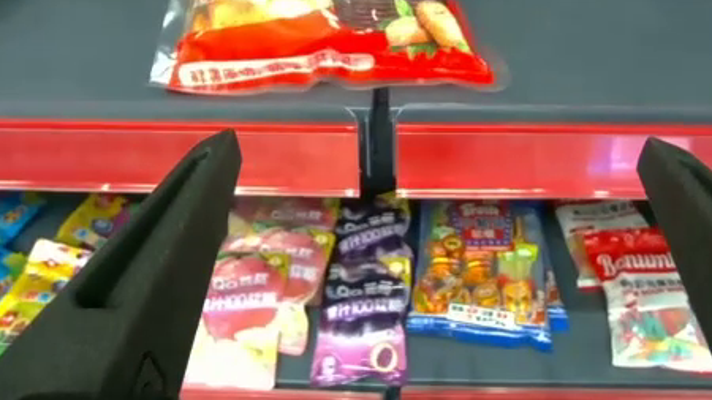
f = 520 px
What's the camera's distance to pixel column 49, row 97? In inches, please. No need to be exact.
11 inches

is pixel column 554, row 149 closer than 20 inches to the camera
yes

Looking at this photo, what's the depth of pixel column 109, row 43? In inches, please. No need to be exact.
12 inches

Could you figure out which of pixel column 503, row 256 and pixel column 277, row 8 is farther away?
pixel column 503, row 256

